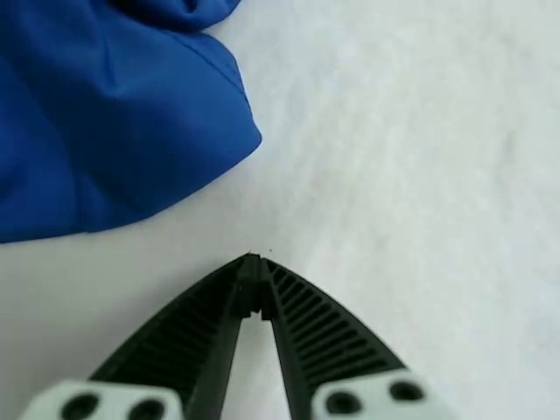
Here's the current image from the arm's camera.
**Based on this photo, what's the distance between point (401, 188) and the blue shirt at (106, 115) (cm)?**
Going straight from point (401, 188) to the blue shirt at (106, 115) covers 9.4 centimetres.

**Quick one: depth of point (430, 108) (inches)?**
Measured from the camera, point (430, 108) is 5.3 inches away.

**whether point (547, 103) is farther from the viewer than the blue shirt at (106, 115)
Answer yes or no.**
yes

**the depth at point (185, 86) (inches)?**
Looking through the camera, point (185, 86) is about 4.5 inches away.

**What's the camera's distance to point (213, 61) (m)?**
Relative to the camera, point (213, 61) sits at a depth of 0.124 metres.

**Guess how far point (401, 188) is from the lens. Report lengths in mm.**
The camera sees point (401, 188) at a depth of 133 millimetres.

